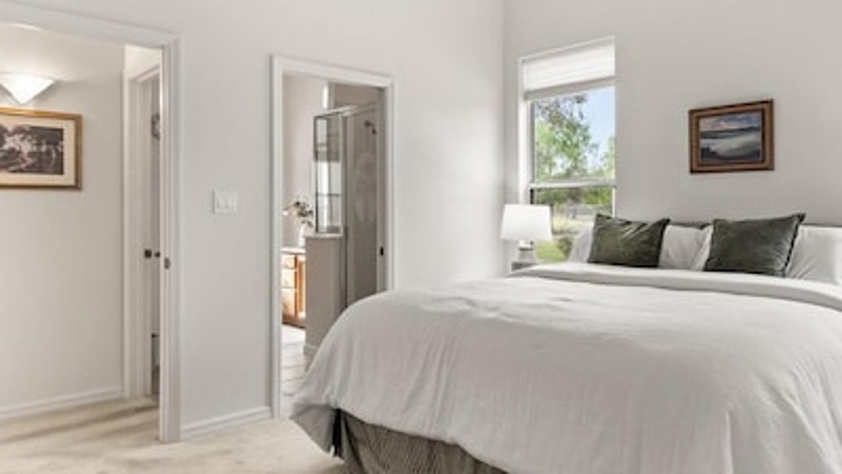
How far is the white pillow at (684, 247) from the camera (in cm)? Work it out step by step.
Opposite edges: (661, 247), (708, 247)
True span ≈ 26.3 cm
Span in pixels = 708 - 661 = 47 px
Focal length ≈ 650 px
Distance = focal length * true span / span in pixels = 650 * 26.3 / 47 = 363.7 cm
